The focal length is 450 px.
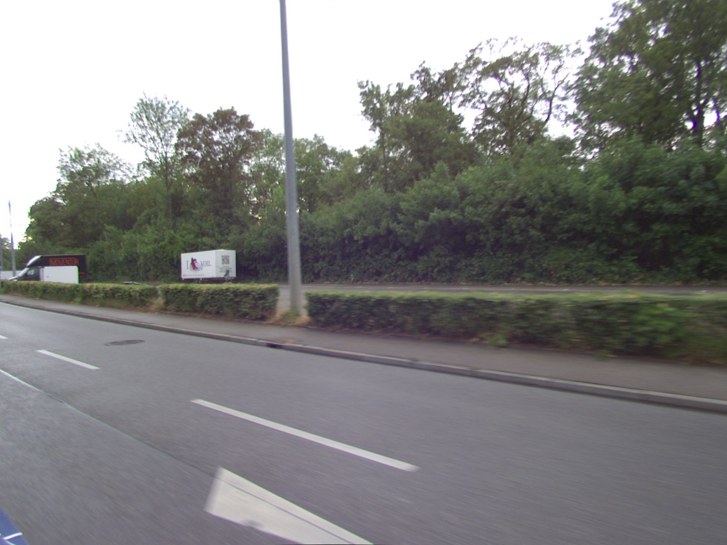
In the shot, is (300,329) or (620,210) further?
(620,210)

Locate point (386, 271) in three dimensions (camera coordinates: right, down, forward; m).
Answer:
(1.51, -0.07, 30.05)

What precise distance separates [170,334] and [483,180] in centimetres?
1916

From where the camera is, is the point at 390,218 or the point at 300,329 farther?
the point at 390,218

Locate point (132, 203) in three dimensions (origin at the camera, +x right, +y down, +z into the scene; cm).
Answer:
(-3143, -918, 5974)

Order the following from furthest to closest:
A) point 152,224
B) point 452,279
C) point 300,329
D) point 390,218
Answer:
point 152,224, point 390,218, point 452,279, point 300,329

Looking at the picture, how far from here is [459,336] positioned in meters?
8.53

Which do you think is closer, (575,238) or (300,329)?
(300,329)

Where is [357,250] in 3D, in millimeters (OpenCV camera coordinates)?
(-432, -1453, 31302)

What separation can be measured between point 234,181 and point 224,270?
10.4 metres

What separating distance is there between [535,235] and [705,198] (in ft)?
21.6

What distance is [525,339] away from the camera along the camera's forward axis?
25.9ft

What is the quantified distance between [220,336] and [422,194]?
726 inches

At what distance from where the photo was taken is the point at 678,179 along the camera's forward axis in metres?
19.5

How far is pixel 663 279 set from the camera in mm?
20843

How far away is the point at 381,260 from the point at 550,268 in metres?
10.8

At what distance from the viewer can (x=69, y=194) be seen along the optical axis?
184 feet

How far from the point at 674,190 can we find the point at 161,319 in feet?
67.8

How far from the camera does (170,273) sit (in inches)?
1713

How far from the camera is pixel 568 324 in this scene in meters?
7.32

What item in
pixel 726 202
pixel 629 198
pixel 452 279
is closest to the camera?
pixel 726 202

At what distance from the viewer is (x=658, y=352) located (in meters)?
6.64

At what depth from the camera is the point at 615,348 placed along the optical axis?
6.89m
